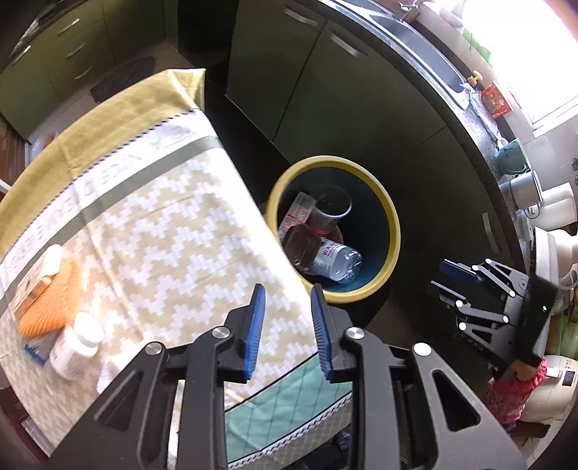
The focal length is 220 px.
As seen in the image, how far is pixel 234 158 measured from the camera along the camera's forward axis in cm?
94.8

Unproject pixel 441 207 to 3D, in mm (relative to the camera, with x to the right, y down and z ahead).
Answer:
(433, -83, 512)

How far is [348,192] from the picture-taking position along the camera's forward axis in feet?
1.312

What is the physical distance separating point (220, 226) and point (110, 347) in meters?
0.198

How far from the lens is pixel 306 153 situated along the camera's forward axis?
0.843m

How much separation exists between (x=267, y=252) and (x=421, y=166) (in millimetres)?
494

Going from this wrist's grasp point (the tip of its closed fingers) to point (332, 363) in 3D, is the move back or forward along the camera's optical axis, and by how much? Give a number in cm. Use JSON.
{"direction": "back", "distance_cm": 6.5}

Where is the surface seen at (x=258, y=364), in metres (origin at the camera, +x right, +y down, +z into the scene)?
(-0.031, 0.139, 0.214)

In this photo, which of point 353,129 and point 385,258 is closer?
point 385,258

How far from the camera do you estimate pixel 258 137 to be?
0.992 m

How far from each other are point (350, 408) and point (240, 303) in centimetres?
21.3

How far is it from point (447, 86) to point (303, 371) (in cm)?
65.2

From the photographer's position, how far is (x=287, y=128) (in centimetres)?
82.1

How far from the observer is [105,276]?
0.184 m

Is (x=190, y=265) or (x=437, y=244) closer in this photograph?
(x=190, y=265)

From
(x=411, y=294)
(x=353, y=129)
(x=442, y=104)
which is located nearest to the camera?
(x=442, y=104)

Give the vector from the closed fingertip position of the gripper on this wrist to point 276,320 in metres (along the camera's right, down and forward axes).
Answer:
(-0.011, 0.056, 0.099)

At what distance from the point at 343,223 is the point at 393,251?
5.76 inches

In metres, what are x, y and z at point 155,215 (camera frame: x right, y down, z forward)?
(-0.145, -0.024, 0.214)

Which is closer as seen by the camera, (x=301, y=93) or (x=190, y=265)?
(x=190, y=265)

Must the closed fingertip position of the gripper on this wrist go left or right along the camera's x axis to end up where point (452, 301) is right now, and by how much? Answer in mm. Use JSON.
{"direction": "right", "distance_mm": 178}

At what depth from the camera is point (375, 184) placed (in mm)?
359

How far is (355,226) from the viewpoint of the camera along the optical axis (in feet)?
1.455

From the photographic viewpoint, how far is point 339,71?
0.469 meters

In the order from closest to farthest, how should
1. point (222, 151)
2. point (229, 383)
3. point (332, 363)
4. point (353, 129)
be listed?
point (332, 363) < point (229, 383) < point (222, 151) < point (353, 129)

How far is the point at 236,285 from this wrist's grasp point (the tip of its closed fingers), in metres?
0.110

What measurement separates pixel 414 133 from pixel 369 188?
0.817 ft
